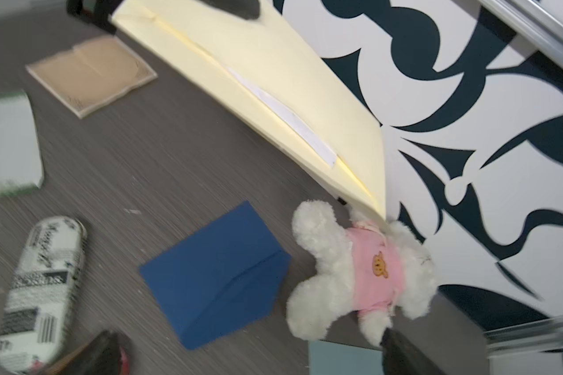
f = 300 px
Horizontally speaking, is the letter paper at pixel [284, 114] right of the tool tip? yes
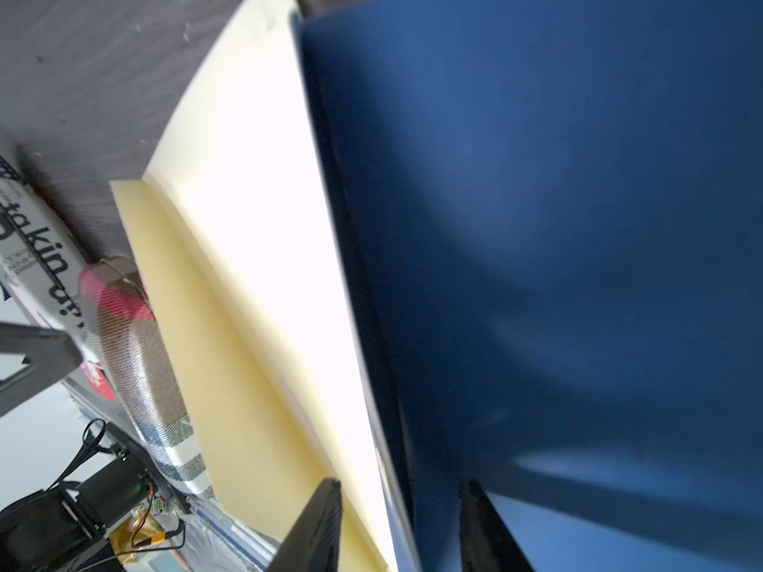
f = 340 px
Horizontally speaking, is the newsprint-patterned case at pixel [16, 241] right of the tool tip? no
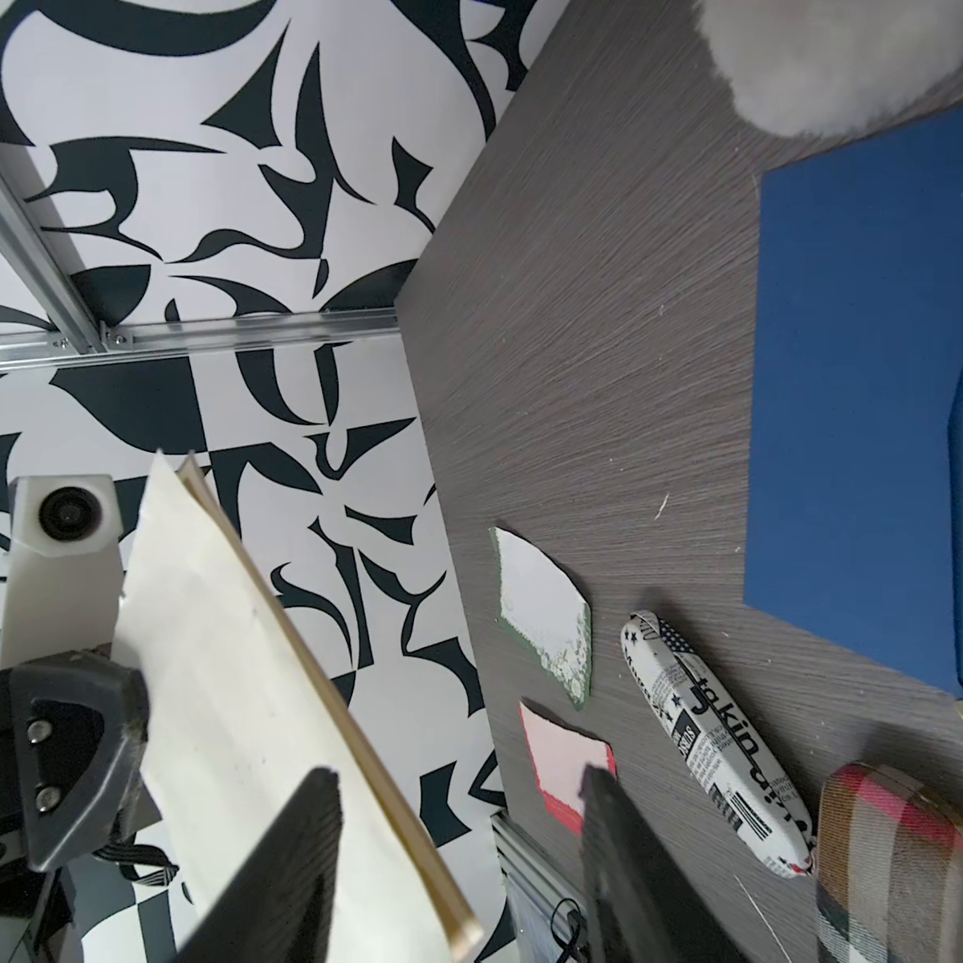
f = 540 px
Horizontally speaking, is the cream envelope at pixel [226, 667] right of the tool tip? no
